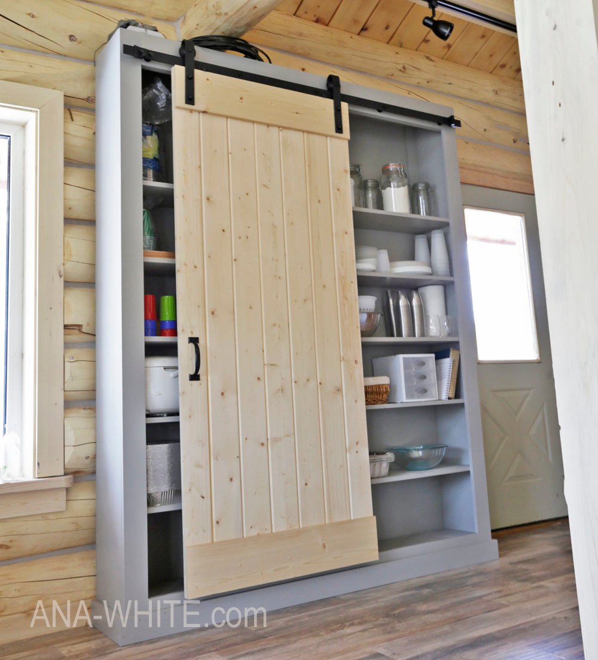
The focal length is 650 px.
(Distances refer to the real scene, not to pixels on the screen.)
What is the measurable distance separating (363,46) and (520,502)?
274 centimetres

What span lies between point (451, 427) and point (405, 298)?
699 mm

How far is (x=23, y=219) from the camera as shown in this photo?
2.65 meters

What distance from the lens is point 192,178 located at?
2.53m

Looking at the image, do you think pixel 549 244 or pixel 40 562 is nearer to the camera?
pixel 549 244

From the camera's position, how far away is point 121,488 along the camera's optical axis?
7.52 ft

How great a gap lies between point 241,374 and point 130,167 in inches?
35.2

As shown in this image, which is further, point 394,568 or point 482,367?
point 482,367

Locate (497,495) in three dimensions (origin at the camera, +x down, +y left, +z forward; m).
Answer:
(0.93, -1.12, 3.66)

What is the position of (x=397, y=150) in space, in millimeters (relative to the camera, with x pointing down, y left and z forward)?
(-985, -543, 3564)

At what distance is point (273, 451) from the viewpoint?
253 cm

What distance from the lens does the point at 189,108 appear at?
101 inches

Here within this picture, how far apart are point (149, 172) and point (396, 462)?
1.80 meters

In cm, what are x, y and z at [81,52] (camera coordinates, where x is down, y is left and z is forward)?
(-117, 92, 275)

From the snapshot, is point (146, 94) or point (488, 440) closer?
point (146, 94)

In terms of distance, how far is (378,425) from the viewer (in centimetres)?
324

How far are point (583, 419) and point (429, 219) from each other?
2.33 m

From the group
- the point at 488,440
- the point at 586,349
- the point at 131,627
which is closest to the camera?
the point at 586,349

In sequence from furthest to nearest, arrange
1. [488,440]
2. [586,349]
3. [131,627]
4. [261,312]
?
[488,440] → [261,312] → [131,627] → [586,349]

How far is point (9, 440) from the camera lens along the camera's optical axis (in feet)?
8.24

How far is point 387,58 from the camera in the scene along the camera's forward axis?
374 cm

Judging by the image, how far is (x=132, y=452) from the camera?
7.61 feet

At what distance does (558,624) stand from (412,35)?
3.17 m
